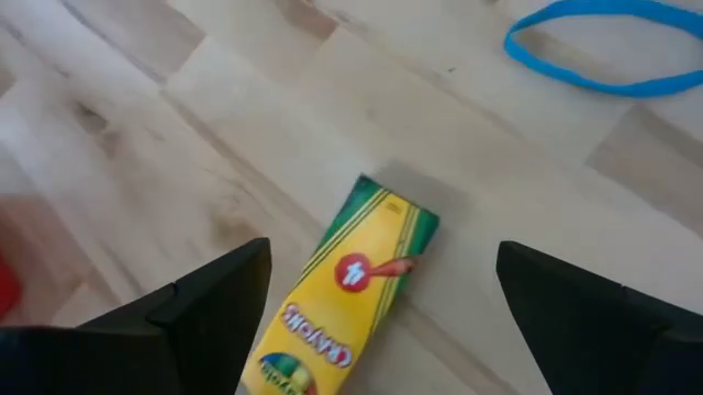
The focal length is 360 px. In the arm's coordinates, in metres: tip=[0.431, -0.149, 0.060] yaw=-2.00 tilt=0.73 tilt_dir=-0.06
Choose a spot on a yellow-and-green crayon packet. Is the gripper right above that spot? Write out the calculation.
Yellow-and-green crayon packet: pixel (343, 289)
Where the gripper would land: (402, 272)
Error right in the picture ≈ -0.023 m
Error up in the picture ≈ -0.005 m
Picture right, in the arm's axes = (cos(yaw), sin(yaw)) = (cos(-2.00), sin(-2.00)) = (-0.416, -0.909)
Picture up, in the arm's axes = (-sin(yaw), cos(yaw)) = (0.909, -0.416)
Move = error right * picture right + error up * picture up = -0.023 * (-0.416, -0.909) + (-0.005) * (0.909, -0.416) = (0.005, 0.023) m
New position = tip + move = (0.431, -0.149) + (0.005, 0.023) = (0.436, -0.126) m
Distance to move = sqrt(0.005^2 + 0.023^2) = 0.024 m
Lined up (within 0.02 m)? 0.024 >= 0.02, so no
